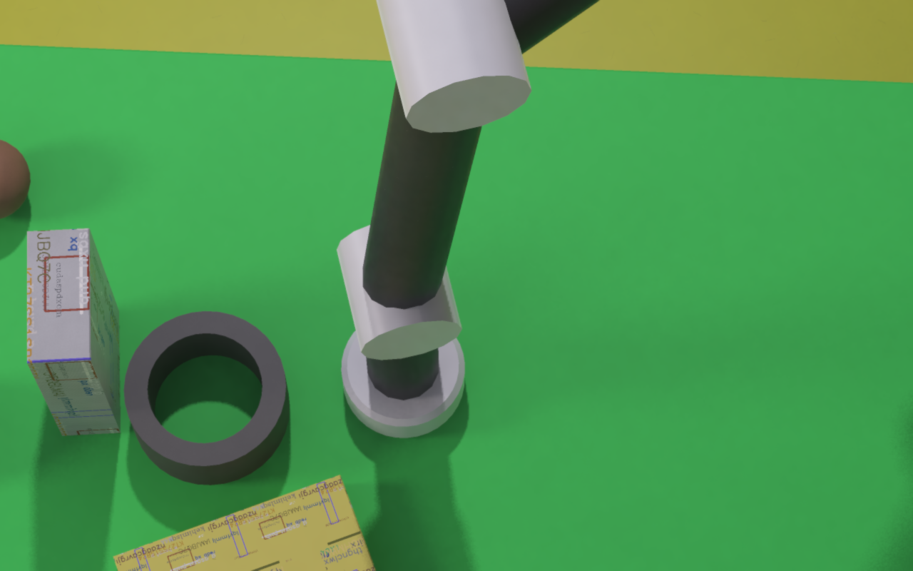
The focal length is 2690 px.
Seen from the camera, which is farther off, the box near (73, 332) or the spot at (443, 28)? box near (73, 332)
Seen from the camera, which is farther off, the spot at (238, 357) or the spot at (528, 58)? spot at (528, 58)
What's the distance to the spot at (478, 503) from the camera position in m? 1.80
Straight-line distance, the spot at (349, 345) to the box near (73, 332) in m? 0.21
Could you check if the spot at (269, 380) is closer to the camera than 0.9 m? nope
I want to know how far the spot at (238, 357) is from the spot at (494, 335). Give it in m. 0.18
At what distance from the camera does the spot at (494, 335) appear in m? 1.84
